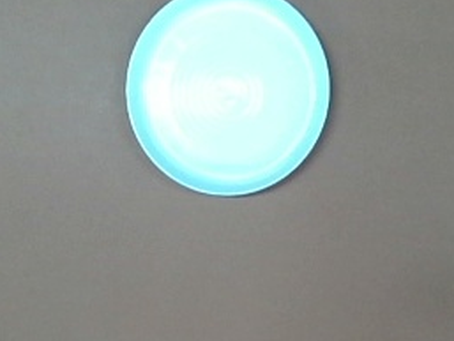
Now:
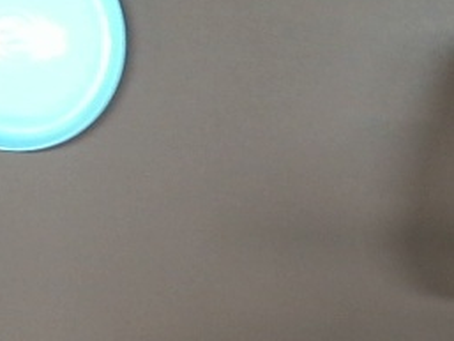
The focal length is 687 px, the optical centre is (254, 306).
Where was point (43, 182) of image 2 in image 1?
[247, 225]
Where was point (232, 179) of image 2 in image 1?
[427, 225]
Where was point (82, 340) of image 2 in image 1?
out of view
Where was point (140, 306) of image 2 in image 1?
out of view
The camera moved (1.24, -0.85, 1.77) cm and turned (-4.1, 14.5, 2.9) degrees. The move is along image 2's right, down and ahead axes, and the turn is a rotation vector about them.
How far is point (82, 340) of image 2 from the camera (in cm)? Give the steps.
Same point in image 1: out of view, so can't triangulate
Depth ≈ 65.2 cm
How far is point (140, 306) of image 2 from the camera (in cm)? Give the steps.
Same point in image 1: out of view, so can't triangulate
Depth ≈ 65.2 cm
